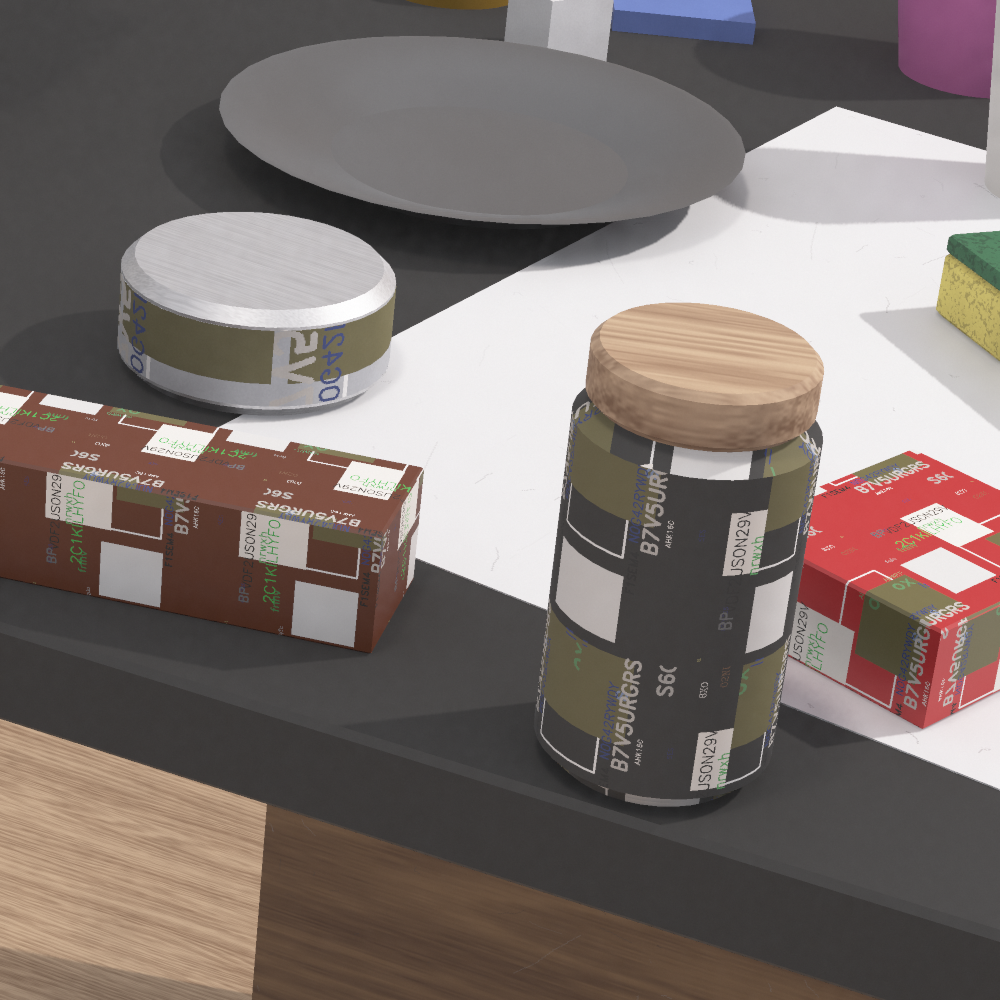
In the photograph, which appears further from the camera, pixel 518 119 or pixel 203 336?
pixel 518 119

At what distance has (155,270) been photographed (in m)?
0.929

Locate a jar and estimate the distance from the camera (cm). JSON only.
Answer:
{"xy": [679, 552], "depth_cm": 71.5}

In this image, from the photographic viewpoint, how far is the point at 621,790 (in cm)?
74.6

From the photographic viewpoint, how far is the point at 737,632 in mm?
728

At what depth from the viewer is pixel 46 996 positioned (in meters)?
2.109

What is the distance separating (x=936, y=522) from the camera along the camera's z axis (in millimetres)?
840

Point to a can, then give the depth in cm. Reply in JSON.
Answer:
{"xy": [255, 313], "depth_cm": 91.0}

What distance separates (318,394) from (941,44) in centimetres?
43.5

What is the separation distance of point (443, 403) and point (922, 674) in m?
0.214

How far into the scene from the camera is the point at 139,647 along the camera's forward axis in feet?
2.616

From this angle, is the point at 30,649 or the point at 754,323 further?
the point at 30,649

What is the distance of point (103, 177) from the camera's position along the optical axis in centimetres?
108.8

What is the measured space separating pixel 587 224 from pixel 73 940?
119.8 cm

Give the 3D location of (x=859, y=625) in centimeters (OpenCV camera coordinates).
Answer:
(9.4, 3.3, 80.4)

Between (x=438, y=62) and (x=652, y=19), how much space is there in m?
0.136

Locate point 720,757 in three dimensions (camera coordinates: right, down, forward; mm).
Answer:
(54, 63, 744)

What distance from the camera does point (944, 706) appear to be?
2.629 feet

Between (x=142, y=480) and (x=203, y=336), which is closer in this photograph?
(x=142, y=480)
